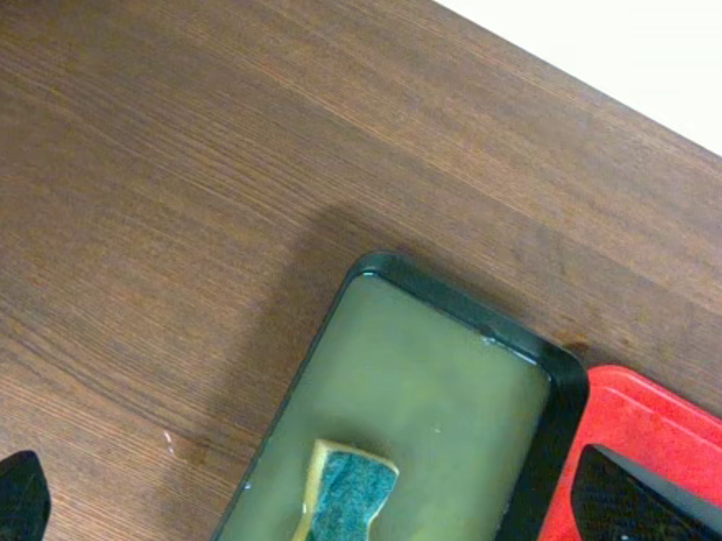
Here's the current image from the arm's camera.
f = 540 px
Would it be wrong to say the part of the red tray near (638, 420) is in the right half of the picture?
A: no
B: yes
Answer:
A
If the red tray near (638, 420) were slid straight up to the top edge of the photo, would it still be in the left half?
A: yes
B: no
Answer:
B
